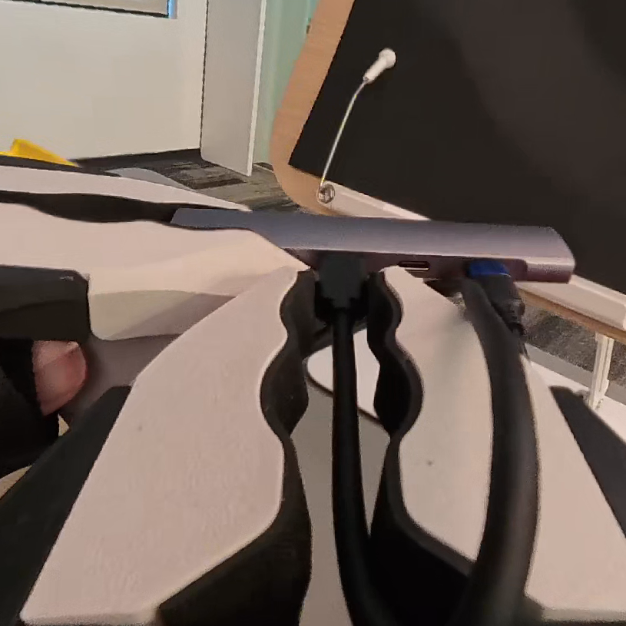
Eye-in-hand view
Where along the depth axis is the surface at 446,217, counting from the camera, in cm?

About 34.0 centimetres.

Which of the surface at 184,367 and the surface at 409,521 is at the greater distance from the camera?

The surface at 184,367.

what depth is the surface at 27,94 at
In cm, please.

About 290.2 centimetres.

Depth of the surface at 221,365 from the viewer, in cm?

About 10.0 centimetres.

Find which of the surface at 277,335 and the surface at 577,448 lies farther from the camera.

The surface at 277,335.

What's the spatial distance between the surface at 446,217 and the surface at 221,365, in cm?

About 26.3 centimetres.

